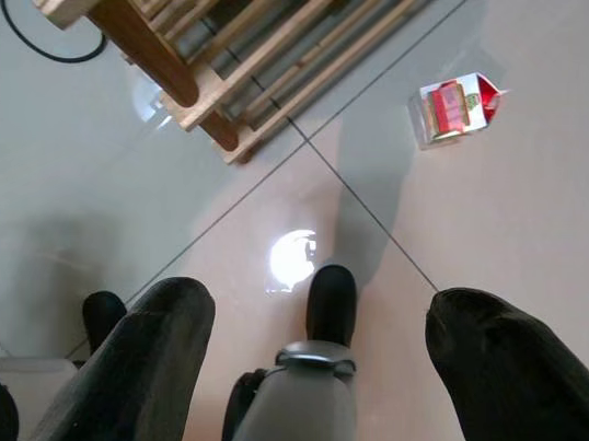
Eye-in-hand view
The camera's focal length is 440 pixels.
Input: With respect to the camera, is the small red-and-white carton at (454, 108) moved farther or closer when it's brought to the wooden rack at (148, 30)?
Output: closer
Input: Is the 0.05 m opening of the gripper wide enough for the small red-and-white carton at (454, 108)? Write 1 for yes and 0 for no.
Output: 0
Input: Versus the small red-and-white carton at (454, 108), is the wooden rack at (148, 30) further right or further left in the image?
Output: left
